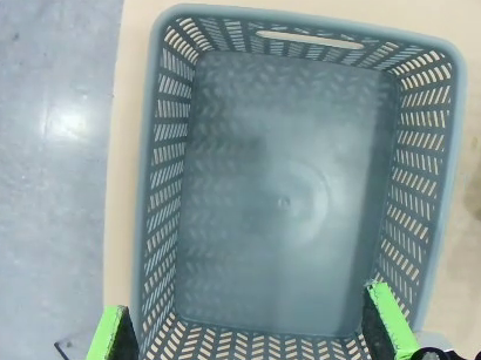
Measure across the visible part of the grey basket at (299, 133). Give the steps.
True size: about 22.0 cm
Opposite edges: (138, 198), (441, 225)
Size in the image = sqrt((441 - 138)^2 + (225 - 198)^2) = 304 px
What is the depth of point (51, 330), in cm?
139.3
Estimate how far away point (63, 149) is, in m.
1.30
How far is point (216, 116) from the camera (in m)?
0.40
